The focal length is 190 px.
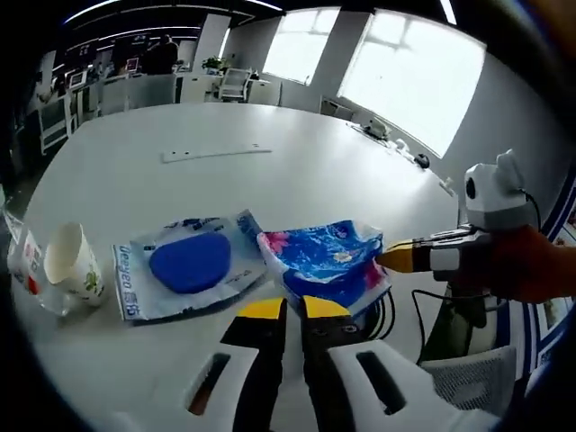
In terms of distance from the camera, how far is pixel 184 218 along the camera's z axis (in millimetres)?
254

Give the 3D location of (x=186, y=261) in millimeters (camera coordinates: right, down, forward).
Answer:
(-129, 57, 199)

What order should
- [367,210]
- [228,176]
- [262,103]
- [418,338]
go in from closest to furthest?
1. [418,338]
2. [228,176]
3. [367,210]
4. [262,103]

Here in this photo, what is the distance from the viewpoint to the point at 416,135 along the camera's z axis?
5.972ft

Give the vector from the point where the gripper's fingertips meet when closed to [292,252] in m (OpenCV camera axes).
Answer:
(0.002, -0.015, 0.054)

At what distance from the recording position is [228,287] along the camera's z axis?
19.6 cm

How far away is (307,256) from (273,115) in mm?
850

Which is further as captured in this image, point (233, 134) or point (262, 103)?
point (262, 103)

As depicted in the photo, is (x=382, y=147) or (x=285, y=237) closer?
(x=285, y=237)

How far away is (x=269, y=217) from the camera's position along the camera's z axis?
31.5 centimetres

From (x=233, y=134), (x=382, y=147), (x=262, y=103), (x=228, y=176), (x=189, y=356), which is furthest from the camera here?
(x=262, y=103)

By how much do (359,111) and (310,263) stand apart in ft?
8.82

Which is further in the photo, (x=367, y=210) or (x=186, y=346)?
(x=367, y=210)

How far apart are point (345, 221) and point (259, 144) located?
0.40m

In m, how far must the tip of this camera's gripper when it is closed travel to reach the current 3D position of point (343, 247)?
0.09

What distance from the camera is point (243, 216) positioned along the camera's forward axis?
0.27m

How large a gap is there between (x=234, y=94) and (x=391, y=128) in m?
2.48

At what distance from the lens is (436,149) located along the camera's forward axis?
166.8 cm

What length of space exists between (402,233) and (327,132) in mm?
665

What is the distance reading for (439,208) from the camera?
0.69m

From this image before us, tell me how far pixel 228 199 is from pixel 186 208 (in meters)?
0.07

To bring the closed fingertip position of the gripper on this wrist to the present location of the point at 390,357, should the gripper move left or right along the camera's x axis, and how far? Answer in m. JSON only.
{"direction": "right", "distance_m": 0.036}

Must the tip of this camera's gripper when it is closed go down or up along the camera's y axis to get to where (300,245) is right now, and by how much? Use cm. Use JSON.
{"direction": "up", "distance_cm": 2.0}

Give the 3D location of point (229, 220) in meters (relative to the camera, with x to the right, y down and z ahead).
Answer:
(-0.095, 0.008, 0.268)

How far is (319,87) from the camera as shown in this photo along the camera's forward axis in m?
2.59

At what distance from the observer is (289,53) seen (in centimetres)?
286.7

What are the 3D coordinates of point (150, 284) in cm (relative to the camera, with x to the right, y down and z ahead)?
(-16.4, 8.1, 16.1)
